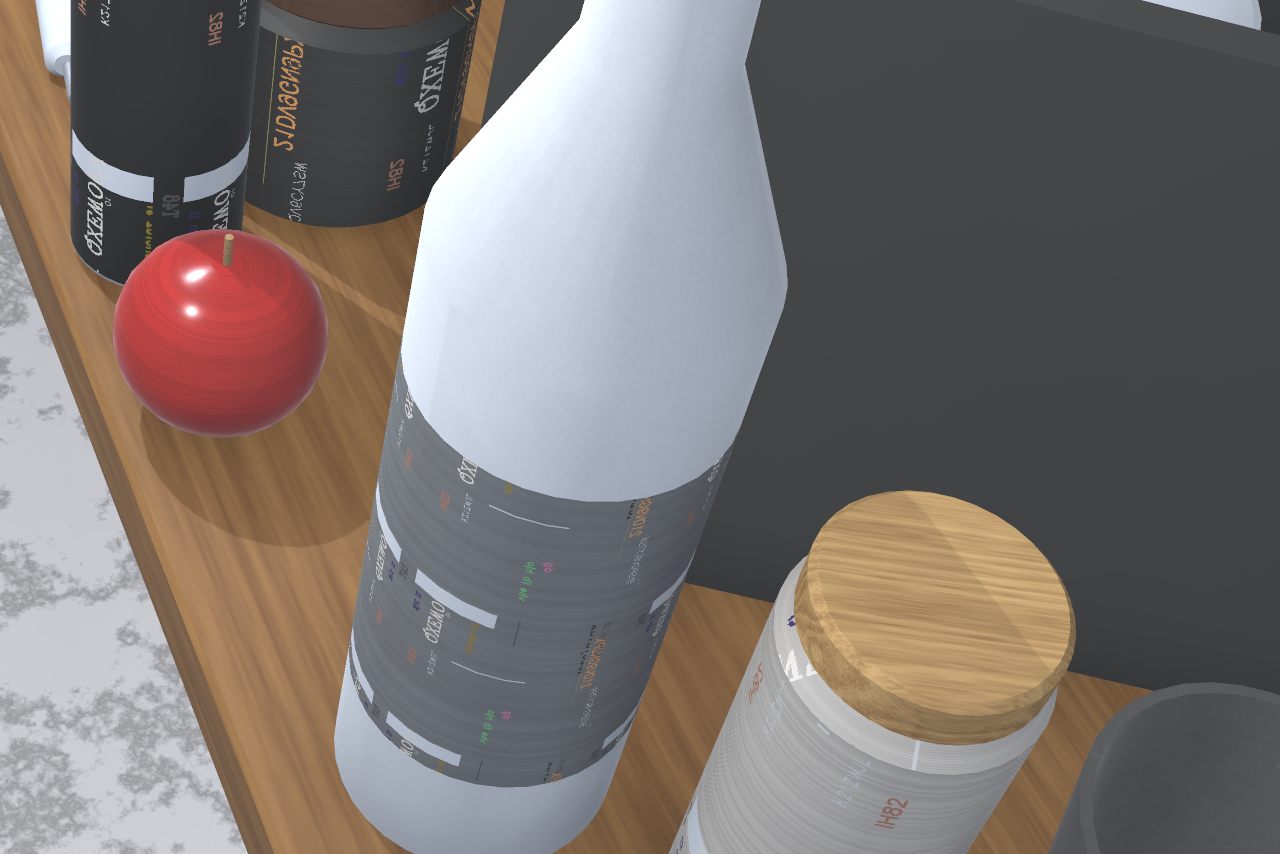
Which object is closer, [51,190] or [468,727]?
[468,727]

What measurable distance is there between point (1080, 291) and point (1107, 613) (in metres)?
0.126

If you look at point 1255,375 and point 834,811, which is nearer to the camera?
point 834,811

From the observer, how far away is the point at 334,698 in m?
0.548

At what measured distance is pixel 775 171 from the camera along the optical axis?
1.592 feet

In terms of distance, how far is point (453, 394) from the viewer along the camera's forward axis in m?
0.407

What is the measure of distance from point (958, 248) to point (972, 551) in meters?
0.093

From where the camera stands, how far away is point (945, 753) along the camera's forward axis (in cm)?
41.8

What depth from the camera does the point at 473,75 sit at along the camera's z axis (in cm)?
73.9

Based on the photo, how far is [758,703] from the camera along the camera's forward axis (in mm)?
443

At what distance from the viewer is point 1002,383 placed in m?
0.526

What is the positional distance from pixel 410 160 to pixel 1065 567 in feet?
0.807

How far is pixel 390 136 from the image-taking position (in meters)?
0.641

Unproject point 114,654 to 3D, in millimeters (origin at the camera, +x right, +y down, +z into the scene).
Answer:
(-419, 181, 1611)

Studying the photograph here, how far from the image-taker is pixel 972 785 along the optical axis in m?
0.425

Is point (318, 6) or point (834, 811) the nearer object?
point (834, 811)

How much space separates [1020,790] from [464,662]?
0.638 feet

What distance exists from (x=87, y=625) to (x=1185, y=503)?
1.234m

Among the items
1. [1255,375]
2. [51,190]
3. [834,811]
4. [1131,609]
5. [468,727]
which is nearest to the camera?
[834,811]

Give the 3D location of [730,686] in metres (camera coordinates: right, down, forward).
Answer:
(0.026, 0.074, 0.578)

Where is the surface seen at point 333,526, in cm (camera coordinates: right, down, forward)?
(-8.9, 2.9, 58.7)

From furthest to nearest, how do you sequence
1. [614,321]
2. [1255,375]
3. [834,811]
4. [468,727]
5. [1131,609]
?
[1131,609] → [1255,375] → [468,727] → [834,811] → [614,321]

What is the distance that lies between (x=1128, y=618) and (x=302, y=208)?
11.41 inches
